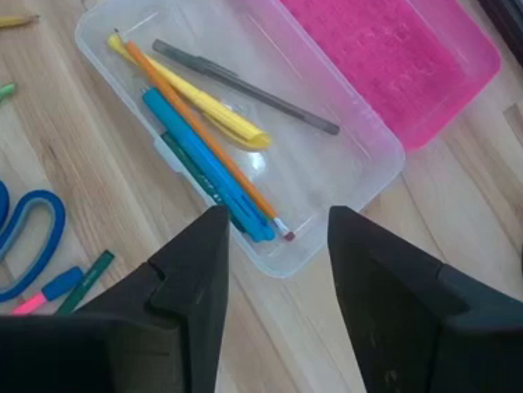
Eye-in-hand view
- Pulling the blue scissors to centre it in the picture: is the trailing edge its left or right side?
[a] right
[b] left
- [b]
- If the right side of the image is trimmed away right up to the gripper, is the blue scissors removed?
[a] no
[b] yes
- [a]
